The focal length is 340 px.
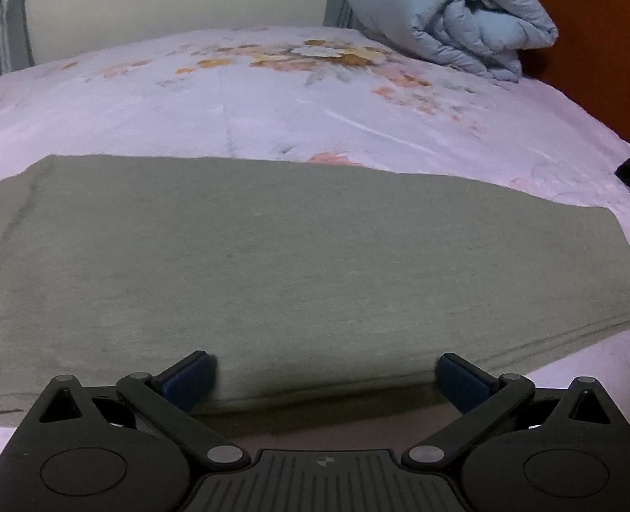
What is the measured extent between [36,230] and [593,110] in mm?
1173

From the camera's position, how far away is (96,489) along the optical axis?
1.61 inches

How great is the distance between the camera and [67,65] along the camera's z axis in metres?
0.688

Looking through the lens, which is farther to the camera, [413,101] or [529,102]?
[529,102]

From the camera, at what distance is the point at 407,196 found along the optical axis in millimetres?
273

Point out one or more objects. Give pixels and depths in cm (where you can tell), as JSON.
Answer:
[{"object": "rolled light-blue duvet", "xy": [455, 25], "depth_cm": 66.3}, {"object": "brown headboard", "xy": [611, 38]}, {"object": "pink floral bed sheet", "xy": [280, 107], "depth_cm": 39.7}]

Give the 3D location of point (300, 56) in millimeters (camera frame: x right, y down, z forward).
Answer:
(-31, -406, 614)

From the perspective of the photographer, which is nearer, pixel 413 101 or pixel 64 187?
pixel 64 187

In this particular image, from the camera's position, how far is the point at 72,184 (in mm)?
249

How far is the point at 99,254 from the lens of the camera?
0.201 m

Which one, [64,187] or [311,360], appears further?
[64,187]

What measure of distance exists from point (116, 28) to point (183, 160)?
60.70 inches

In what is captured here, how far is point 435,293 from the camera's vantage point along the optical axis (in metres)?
0.204

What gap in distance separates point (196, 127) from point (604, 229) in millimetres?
481

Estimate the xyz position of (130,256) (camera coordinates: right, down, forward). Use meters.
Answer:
(-0.122, -0.001, 0.203)

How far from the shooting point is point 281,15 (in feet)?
4.486

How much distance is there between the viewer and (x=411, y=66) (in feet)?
2.222

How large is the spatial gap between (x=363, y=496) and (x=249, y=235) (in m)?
0.193
